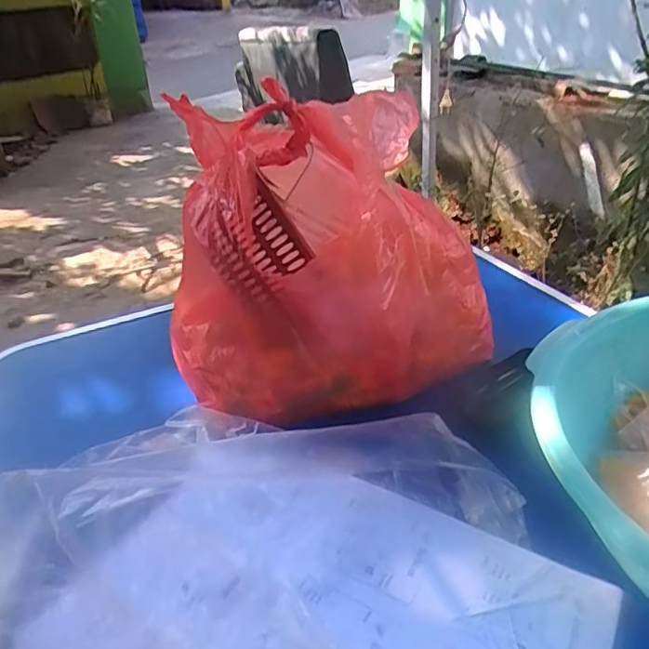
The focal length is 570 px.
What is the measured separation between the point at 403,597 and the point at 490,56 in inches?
85.19

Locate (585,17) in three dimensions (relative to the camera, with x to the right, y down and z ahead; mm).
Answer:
(802, -945, 1746)

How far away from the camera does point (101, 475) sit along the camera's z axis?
0.368 metres

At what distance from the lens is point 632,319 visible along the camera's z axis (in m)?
0.414

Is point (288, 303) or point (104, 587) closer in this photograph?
point (104, 587)

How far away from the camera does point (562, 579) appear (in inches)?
13.75

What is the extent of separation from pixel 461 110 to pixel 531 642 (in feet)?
6.500

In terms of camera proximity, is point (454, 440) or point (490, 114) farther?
point (490, 114)

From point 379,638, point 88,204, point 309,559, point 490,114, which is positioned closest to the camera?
point 379,638

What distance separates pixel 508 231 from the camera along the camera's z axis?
215.0 centimetres

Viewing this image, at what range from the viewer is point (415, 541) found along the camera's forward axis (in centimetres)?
38.0

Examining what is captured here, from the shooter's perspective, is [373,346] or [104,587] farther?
[373,346]

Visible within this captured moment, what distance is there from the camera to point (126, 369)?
22.07 inches

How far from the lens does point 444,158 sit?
2.173 meters

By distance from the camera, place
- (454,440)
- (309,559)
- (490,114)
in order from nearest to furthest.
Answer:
(309,559)
(454,440)
(490,114)

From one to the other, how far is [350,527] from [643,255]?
1.071 m

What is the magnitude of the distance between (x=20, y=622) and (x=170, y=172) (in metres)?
2.663

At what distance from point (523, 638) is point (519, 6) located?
6.818 ft

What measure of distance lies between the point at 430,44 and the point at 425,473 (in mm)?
1150

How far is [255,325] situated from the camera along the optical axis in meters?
0.463

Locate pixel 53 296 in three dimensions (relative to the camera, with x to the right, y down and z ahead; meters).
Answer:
(-0.956, -0.100, 2.002)

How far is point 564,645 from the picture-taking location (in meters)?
0.320

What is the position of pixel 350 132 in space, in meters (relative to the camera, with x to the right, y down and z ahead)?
(0.019, -0.140, 0.413)
